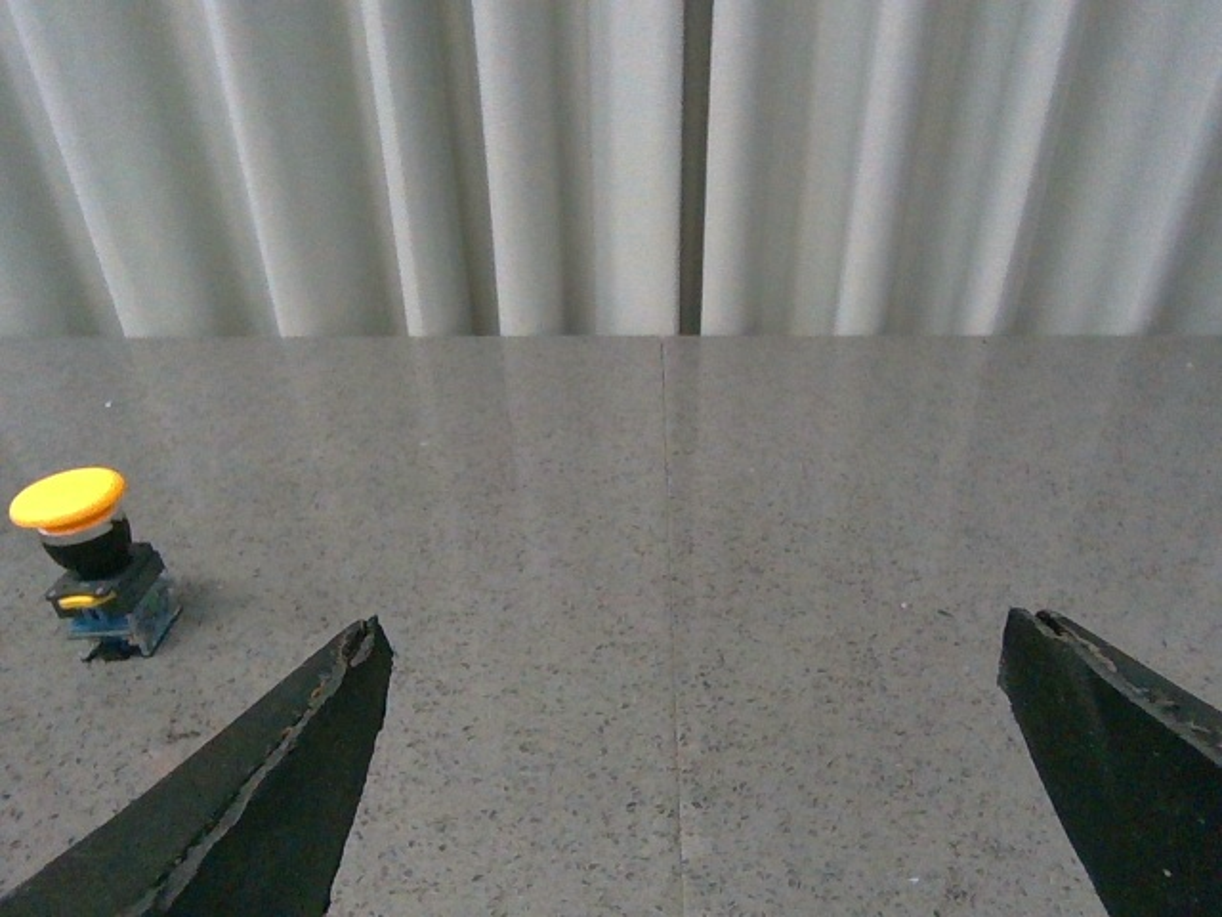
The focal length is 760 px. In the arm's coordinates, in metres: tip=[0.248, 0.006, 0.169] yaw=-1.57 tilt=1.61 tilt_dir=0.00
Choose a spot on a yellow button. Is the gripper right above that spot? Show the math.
Yellow button: at (86, 558)
Going straight down, the gripper lands: below the picture
Gap right in the picture ~ -0.219 m
Gap up in the picture ~ 0.168 m
Picture right, in the arm's axes = (cos(yaw), sin(yaw)) = (cos(-1.57), sin(-1.57)) = (0.001, -1.000)
Picture up, in the arm's axes = (-sin(yaw), cos(yaw)) = (1.000, 0.001)
Move = gap right * picture right + gap up * picture up = -0.219 * (0.001, -1.000) + 0.168 * (1.000, 0.001) = (0.168, 0.219) m
New position = tip + move = (0.248, 0.006) + (0.168, 0.219) = (0.416, 0.225) m
Length of the move = sqrt(0.168**2 + 0.219**2) = 0.276 m
Lined up (within 0.02 m)? 0.276 >= 0.02, so no
